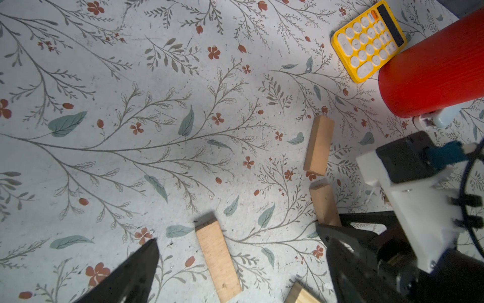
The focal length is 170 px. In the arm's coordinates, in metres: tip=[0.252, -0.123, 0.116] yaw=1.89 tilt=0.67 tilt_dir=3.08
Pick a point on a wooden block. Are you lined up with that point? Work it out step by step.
Wooden block: pixel (210, 239)
Where the gripper would land if lowered vertically: (214, 214)
Offset right in the image ≈ -0.005 m
Offset up in the image ≈ -0.021 m
Image right, in the arm's axes = (cos(yaw), sin(yaw)) = (cos(1.89), sin(1.89)) = (-0.314, 0.949)
Image up, in the arm's axes = (-sin(yaw), cos(yaw)) = (-0.949, -0.314)
Move = offset right × image right + offset up × image up = -0.005 × (-0.314, 0.949) + (-0.021) × (-0.949, -0.314) = (0.021, 0.002) m
New position = tip + move = (0.252, -0.123) + (0.021, 0.002) = (0.273, -0.121) m
Distance to move = √(0.021² + 0.002²) = 0.021 m
Lined up (within 0.02 m)? 0.021 ≥ 0.02, so no
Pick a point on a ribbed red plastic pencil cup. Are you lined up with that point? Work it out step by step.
Ribbed red plastic pencil cup: pixel (432, 77)
Where the gripper would land if lowered vertically: (214, 214)
Offset right in the image ≈ 0.287 m
Offset up in the image ≈ 0.164 m
Image right, in the arm's axes = (cos(yaw), sin(yaw)) = (cos(1.89), sin(1.89)) = (-0.314, 0.949)
Image up, in the arm's axes = (-sin(yaw), cos(yaw)) = (-0.949, -0.314)
Move = offset right × image right + offset up × image up = 0.287 × (-0.314, 0.949) + 0.164 × (-0.949, -0.314) = (-0.246, 0.221) m
New position = tip + move = (0.252, -0.123) + (-0.246, 0.221) = (0.006, 0.098) m
Distance to move = √((-0.246)² + 0.221²) = 0.331 m
Lined up (within 0.02 m)? 0.331 ≥ 0.02, so no
